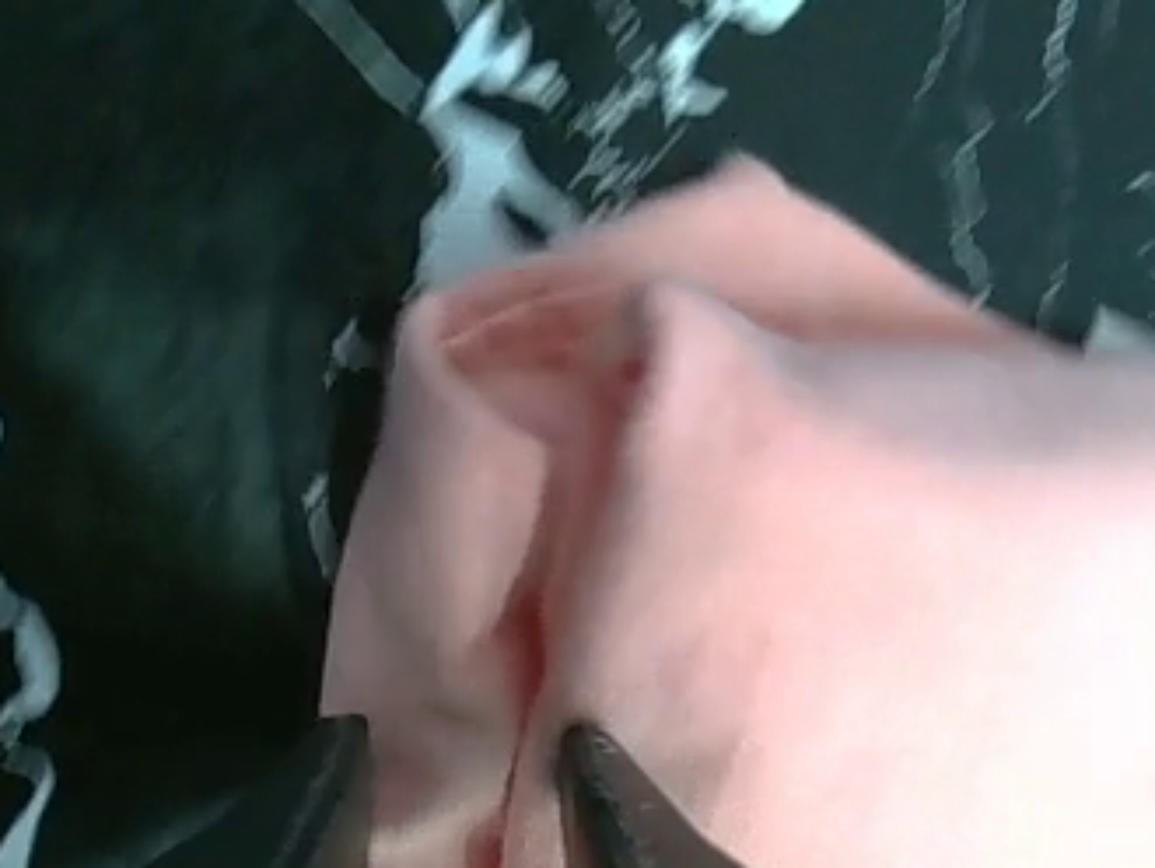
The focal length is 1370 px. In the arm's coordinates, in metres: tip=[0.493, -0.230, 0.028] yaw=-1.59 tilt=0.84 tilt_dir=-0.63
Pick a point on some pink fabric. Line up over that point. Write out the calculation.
Pink fabric: pixel (1149, 663)
Spot straight below the gripper: (442, 755)
Offset right in the image ≈ 0.117 m
Offset up in the image ≈ -0.003 m
Image right, in the arm's axes = (cos(yaw), sin(yaw)) = (cos(-1.59), sin(-1.59)) = (-0.019, -1.000)
Image up, in the arm's axes = (-sin(yaw), cos(yaw)) = (1.000, -0.019)
Move = offset right × image right + offset up × image up = 0.117 × (-0.019, -1.000) + (-0.003) × (1.000, -0.019) = (-0.005, -0.117) m
New position = tip + move = (0.493, -0.230) + (-0.005, -0.117) = (0.488, -0.347) m
Length of the move = √((-0.005)² + (-0.117)²) = 0.117 m
Already lined up (within 0.02 m)? 0.117 ≥ 0.02, so no
